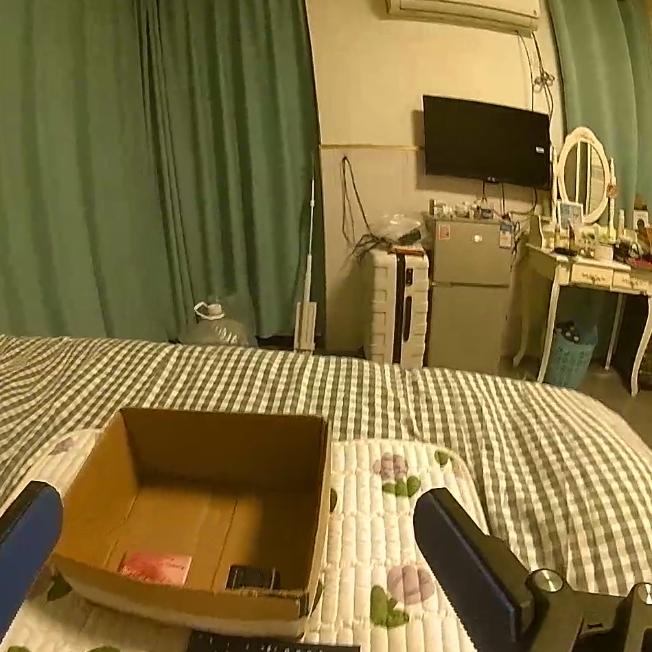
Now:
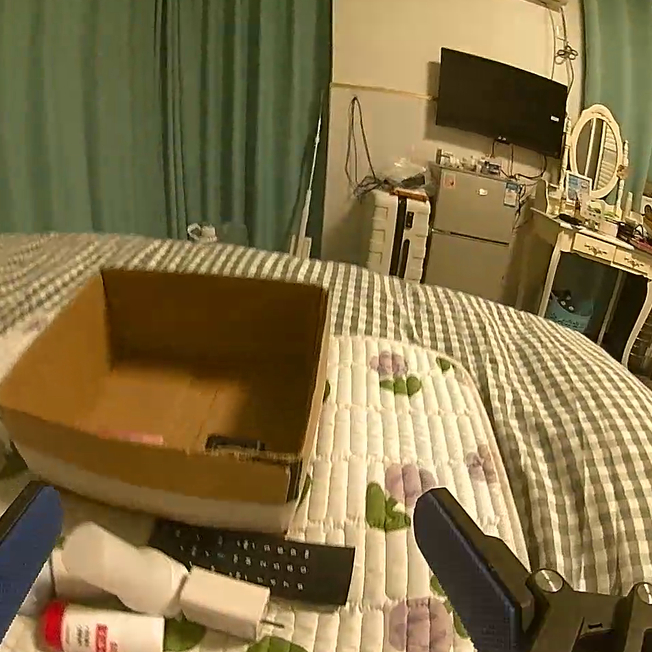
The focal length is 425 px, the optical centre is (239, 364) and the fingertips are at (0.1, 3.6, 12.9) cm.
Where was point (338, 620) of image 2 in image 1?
out of view
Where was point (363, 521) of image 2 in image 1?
[368, 621]
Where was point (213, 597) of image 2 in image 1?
out of view
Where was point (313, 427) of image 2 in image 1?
[321, 546]
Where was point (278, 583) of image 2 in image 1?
out of view
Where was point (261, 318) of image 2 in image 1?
[271, 445]
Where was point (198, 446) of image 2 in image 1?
[221, 576]
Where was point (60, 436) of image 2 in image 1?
[103, 576]
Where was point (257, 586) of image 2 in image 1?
out of view
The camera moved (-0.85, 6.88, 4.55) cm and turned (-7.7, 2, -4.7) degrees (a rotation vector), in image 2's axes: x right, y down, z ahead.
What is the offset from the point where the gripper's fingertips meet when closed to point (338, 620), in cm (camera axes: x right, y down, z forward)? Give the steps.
Match in image 1: out of view, so can't triangulate
Depth by eye ≈ 23.2 cm
Right of the camera ≈ 6.4 cm
Down from the camera ≈ 16.5 cm
Offset = (right, down, depth) − fingertips = (6.4, 16.5, 23.2) − (0.1, 3.6, 12.9) = (6.3, 12.9, 10.3) cm
Between the fingers? no
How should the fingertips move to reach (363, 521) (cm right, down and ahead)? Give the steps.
Match in image 1: (368, 621)
Lens distortion: too large to triangulate
Depth by eye ≈ 28.6 cm
Right of the camera ≈ 9.0 cm
Down from the camera ≈ 11.5 cm
Offset = (right, down, depth) − fingertips = (9.0, 11.5, 28.6) − (0.1, 3.6, 12.9) = (8.9, 7.9, 15.7) cm
Between the fingers? no
